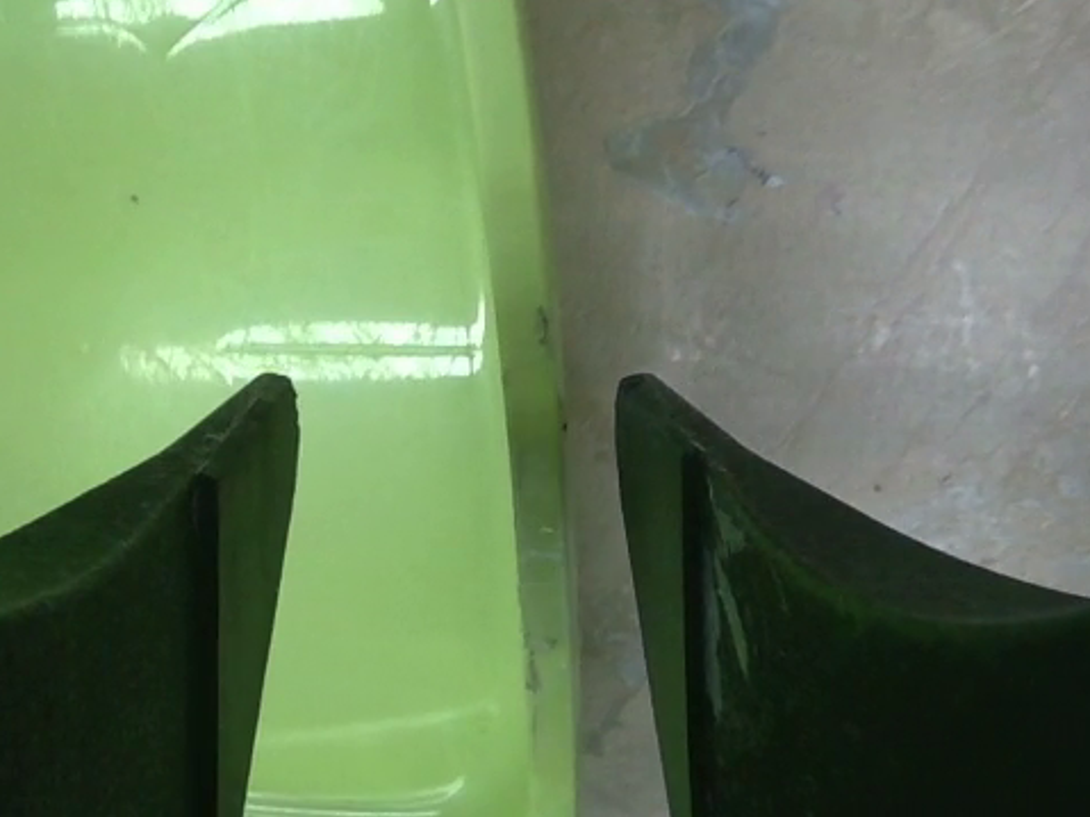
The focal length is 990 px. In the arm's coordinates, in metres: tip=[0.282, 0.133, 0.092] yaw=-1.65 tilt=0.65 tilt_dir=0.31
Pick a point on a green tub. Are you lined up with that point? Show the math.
Green tub: pixel (10, 128)
Spot straight below the gripper: (553, 262)
Error right in the image ~ -0.136 m
Error up in the image ~ 0.024 m
Image right, in the arm's axes = (cos(yaw), sin(yaw)) = (cos(-1.65), sin(-1.65)) = (-0.079, -0.997)
Image up, in the arm's axes = (-sin(yaw), cos(yaw)) = (0.997, -0.079)
Move = error right * image right + error up * image up = -0.136 * (-0.079, -0.997) + 0.024 * (0.997, -0.079) = (0.035, 0.134) m
Goal = tip + move = (0.282, 0.133) + (0.035, 0.134) = (0.317, 0.267) m
Distance to move = sqrt(0.035**2 + 0.134**2) = 0.138 m
Lined up (within 0.02 m)? 0.138 >= 0.02, so no
